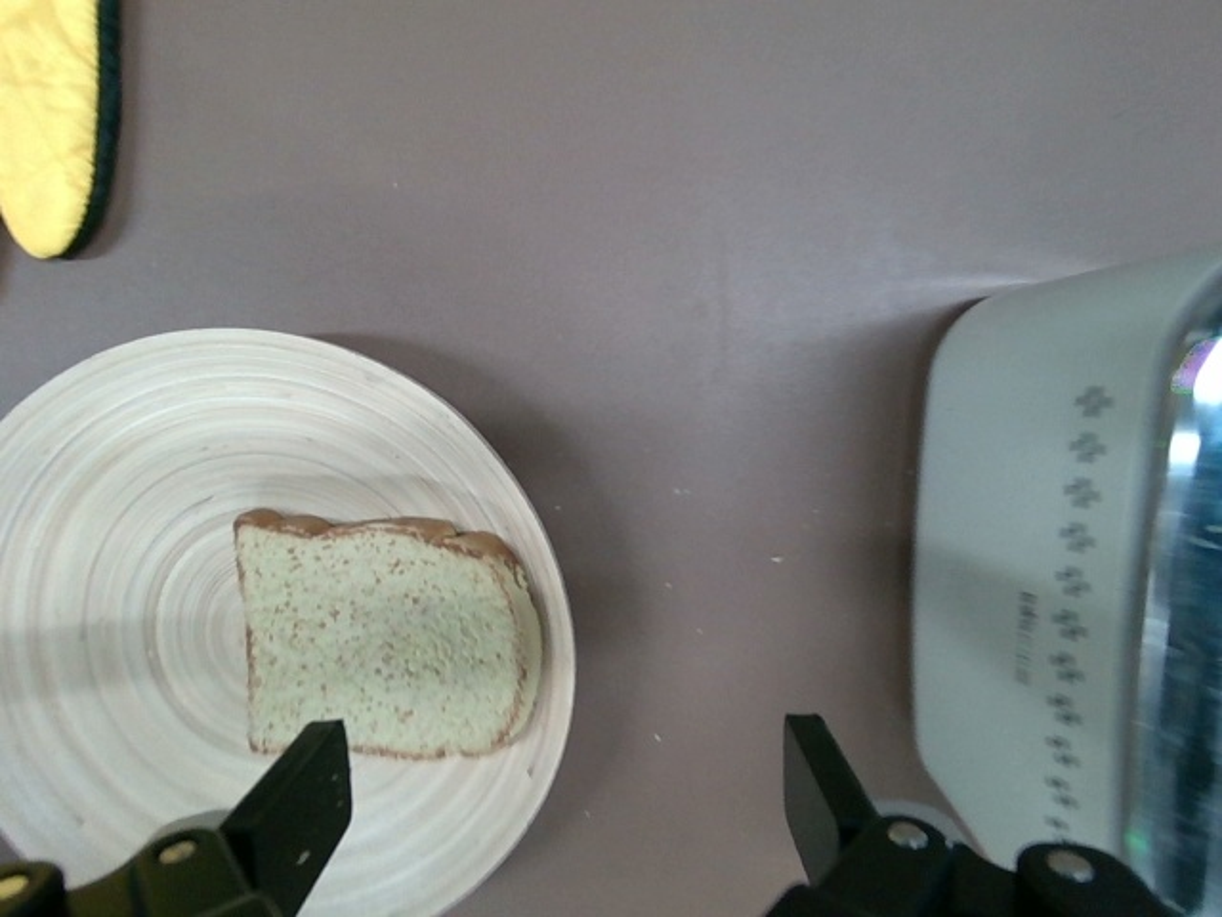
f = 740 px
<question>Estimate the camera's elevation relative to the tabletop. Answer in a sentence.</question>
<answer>The camera is at 35.8 cm.</answer>
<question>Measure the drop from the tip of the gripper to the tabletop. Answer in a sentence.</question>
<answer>The drop is 20.3 cm.</answer>
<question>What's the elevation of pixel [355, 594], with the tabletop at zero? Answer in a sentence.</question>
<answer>Its height is 3.5 cm.</answer>
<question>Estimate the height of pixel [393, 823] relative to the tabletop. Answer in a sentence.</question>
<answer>It's 2.4 cm up.</answer>
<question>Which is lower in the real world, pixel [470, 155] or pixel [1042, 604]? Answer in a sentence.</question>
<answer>Pixel [470, 155] is lower.</answer>
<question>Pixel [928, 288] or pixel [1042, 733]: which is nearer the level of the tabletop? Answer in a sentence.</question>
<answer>Pixel [928, 288] is lower.</answer>
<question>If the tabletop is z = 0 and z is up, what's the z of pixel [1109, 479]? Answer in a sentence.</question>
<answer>It's 15.9 cm up.</answer>
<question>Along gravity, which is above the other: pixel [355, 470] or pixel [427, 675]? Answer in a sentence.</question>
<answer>It's pixel [427, 675].</answer>
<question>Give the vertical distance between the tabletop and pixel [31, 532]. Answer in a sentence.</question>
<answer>It's 2.4 cm up.</answer>
